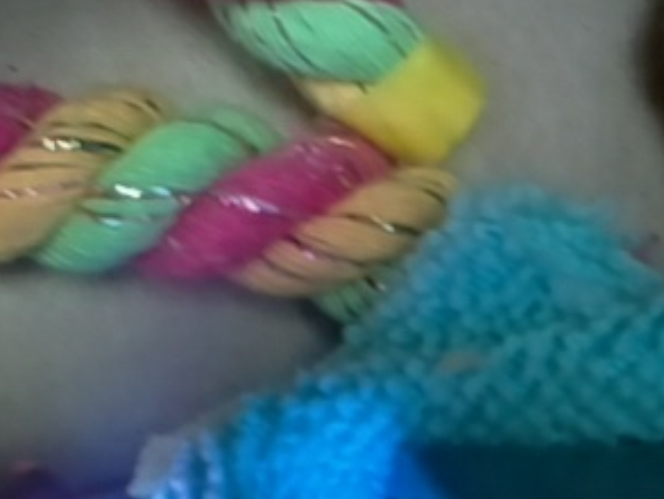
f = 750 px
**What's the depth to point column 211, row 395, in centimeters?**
7.8 centimetres

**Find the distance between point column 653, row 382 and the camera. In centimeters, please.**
7.2 centimetres

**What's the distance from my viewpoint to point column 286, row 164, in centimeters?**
7.0 centimetres

